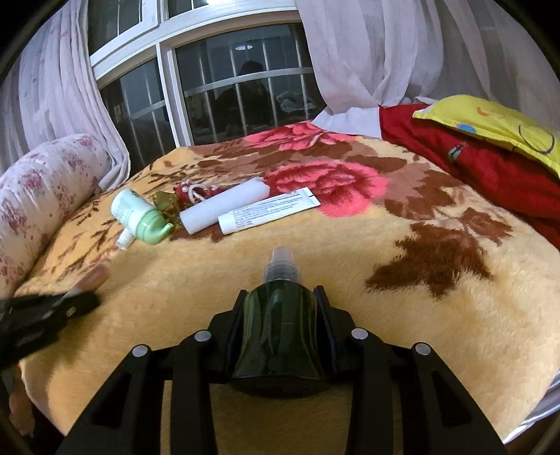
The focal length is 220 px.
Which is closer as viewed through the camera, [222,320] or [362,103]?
[222,320]

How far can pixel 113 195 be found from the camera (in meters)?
0.46

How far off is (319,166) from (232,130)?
48.4 cm

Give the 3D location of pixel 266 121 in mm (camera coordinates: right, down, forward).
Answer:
(-55, -416, 652)

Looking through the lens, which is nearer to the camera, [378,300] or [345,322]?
[345,322]

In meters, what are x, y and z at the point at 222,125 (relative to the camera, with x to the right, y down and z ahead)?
(-0.208, -0.408, 0.648)

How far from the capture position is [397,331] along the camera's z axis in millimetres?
88

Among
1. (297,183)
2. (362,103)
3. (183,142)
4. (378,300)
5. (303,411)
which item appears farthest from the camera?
(183,142)

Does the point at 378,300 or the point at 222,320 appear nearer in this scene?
the point at 222,320

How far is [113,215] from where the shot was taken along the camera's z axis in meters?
0.22

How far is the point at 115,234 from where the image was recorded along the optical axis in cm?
27.0

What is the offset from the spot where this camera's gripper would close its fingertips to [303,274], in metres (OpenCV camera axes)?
(0.013, -0.015, 0.014)

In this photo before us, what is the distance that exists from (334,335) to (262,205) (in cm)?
18.3

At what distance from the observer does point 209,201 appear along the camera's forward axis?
245 millimetres

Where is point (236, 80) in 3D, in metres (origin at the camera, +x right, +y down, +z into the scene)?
(-0.151, -0.537, 0.550)

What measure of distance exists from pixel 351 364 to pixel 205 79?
80.5 cm

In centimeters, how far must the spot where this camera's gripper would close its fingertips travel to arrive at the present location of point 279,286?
4.0

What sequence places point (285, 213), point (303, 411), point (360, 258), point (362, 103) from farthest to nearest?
point (362, 103) > point (285, 213) > point (360, 258) > point (303, 411)

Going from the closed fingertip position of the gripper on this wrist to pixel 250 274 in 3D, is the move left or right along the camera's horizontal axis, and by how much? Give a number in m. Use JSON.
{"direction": "left", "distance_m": 0.026}

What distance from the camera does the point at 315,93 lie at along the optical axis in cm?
59.4

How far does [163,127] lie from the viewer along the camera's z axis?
24.35 inches

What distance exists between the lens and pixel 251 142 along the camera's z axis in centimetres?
54.3

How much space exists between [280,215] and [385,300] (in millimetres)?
155

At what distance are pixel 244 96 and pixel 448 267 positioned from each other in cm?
73.5

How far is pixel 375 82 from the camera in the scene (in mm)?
408

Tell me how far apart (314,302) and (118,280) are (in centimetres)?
20.4

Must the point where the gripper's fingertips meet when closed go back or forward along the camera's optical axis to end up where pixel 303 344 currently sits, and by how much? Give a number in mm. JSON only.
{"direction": "back", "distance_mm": 55}
